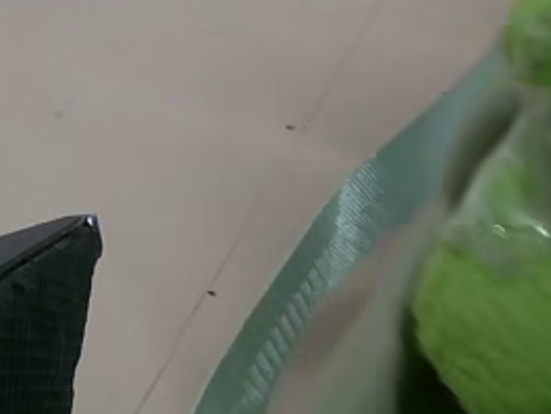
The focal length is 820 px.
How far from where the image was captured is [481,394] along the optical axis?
108 mm

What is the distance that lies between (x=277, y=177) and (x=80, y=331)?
0.275 m

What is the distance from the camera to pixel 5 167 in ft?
1.354

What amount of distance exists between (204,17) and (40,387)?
0.408 meters

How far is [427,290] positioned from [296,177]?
0.824ft

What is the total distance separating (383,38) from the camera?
425 mm

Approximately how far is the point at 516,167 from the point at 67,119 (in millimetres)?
341

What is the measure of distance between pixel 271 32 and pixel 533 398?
364 millimetres

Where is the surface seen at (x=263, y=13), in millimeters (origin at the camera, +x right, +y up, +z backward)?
(-7, 109, -461)

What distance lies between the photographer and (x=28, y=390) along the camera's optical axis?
0.079 m

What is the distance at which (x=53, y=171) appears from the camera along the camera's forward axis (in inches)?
15.88

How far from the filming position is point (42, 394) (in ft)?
0.272

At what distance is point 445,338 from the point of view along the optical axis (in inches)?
4.37

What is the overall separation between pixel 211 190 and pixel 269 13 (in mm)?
136

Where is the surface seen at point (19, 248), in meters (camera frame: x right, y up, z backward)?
(-0.026, -0.004, -0.086)

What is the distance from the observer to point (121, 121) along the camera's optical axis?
1.371 feet

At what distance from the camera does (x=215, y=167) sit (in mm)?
382

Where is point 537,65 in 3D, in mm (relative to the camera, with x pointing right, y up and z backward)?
(37, 20, -114)
